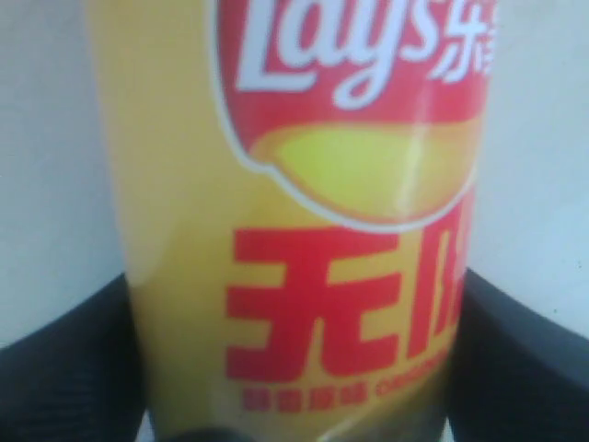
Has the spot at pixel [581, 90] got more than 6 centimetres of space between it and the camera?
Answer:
Yep.
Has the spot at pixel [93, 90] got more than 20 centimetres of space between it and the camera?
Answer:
Nope.
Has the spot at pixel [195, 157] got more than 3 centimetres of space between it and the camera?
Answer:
Yep.
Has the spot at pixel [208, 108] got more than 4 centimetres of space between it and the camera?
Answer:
Yep.
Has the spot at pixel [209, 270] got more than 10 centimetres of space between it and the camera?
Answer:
Nope.
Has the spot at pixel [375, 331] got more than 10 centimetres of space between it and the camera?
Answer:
Nope.
